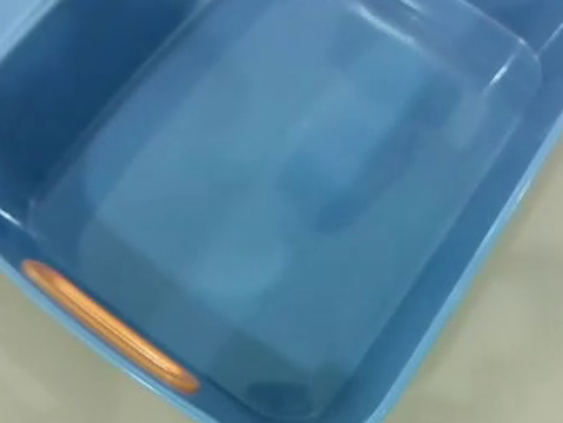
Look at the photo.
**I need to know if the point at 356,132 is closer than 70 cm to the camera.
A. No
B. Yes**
B

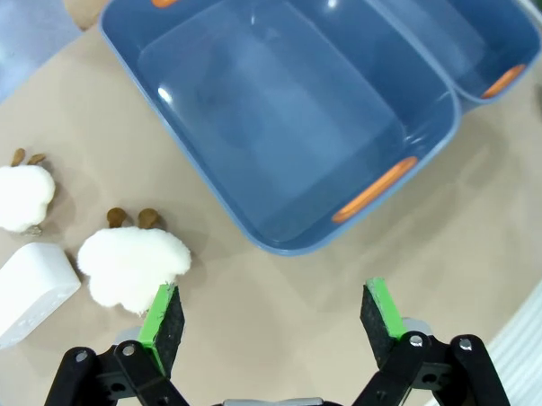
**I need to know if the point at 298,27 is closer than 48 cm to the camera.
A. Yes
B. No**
A

